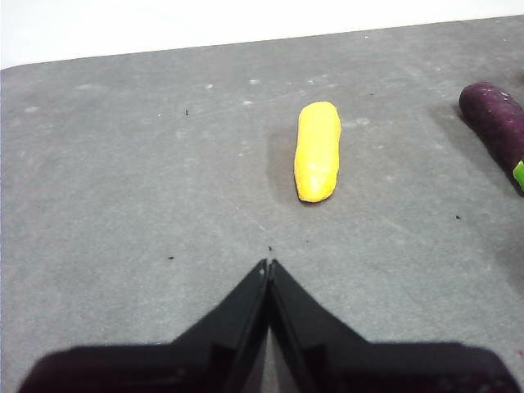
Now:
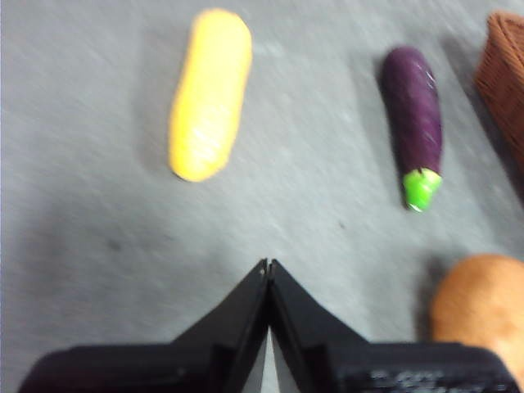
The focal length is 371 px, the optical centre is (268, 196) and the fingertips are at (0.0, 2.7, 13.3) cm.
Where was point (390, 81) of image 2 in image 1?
[469, 111]
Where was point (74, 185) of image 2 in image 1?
[238, 220]
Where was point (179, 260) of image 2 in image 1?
[318, 254]
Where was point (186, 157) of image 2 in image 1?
[306, 183]
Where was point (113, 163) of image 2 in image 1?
[260, 205]
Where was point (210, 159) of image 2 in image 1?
[323, 180]
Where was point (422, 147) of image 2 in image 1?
[516, 142]
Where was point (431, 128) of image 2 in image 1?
[518, 125]
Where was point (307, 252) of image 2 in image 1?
[429, 239]
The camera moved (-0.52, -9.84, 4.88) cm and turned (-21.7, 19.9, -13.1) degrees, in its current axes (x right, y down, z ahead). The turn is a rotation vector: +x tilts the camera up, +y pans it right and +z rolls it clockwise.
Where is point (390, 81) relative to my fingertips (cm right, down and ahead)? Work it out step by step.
Same point in image 1: (469, 111)
Lens distortion: small
Without the rotation = (469, 111) rotated by (21.7, -19.9, 13.1) degrees = (369, 2)
Parallax in y = 2 − 81 = -79 px
Pixels from centre = 2 − 196 = -194 px
Depth = (focal length × move down − pixels from centre × move ahead) / parallax = (371 × (-9.84) − (-194) × 4.88) / (-79) = (-3650.64 − (-946.72)) / (-79) = -2703.92 / (-79) = 34.2 cm
Right of the camera = (x − centre x) × depth / focal length = (390 − 268) × 34.2 / 371 = 11.2 cm
Down from the camera = (y − centre y) × depth / focal length = (81 − 196) × 34.2 / 371 = -10.6 cm
Offset = (right, down, depth) − fingertips = (11.2, -10.6, 34.2) − (0.0, 2.7, 13.3) = (11.2, -13.3, 20.9) cm
Is that point where the fingertips would close? no
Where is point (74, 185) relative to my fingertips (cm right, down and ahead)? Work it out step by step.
Same point in image 1: (238, 220)
Lens distortion: small
Without the rotation = (238, 220) rotated by (21.7, -19.9, 13.1) degrees = (105, 45)
Parallax in y = 45 − 185 = -140 px
Pixels from centre = 45 − 196 = -151 px
Depth = (focal length × move down − pixels from centre × move ahead) / parallax = (371 × (-9.84) − (-151) × 4.88) / (-140) = (-3650.64 − (-736.88)) / (-140) = -2913.76 / (-140) = 20.8 cm
Right of the camera = (x − centre x) × depth / focal length = (74 − 268) × 20.8 / 371 = -10.9 cm
Down from the camera = (y − centre y) × depth / focal length = (185 − 196) × 20.8 / 371 = -0.6 cm
Offset = (right, down, depth) − fingertips = (-10.9, -0.6, 20.8) − (0.0, 2.7, 13.3) = (-10.9, -3.3, 7.5) cm
Is that point where the fingertips would close? no
